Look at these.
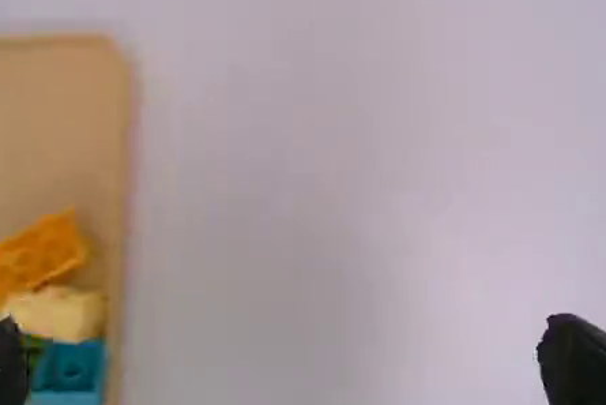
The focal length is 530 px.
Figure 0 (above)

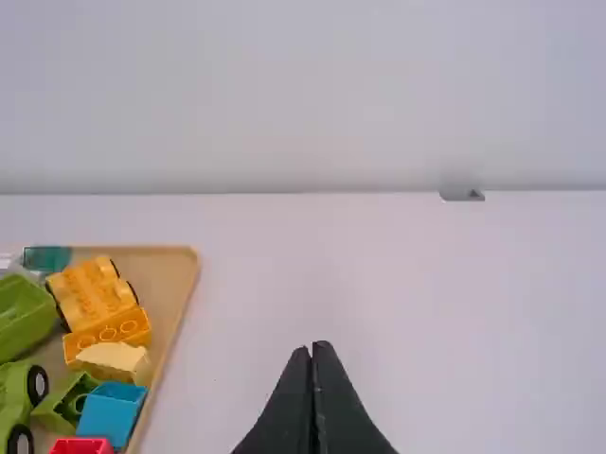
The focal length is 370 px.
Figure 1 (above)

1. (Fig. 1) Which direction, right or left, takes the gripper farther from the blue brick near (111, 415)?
right
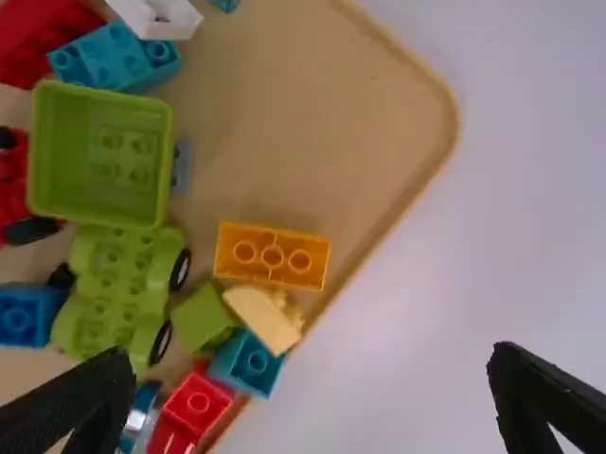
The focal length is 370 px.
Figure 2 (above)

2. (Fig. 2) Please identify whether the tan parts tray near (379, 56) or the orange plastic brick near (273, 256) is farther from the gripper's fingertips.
the tan parts tray
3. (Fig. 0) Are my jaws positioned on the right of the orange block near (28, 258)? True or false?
true
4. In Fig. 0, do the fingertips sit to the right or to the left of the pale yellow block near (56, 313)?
right
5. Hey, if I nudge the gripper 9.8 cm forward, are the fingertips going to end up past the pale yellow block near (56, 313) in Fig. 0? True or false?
false
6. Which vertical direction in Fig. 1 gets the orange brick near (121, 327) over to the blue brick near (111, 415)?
down
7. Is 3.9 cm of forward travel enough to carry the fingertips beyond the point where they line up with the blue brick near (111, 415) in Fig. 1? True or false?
false
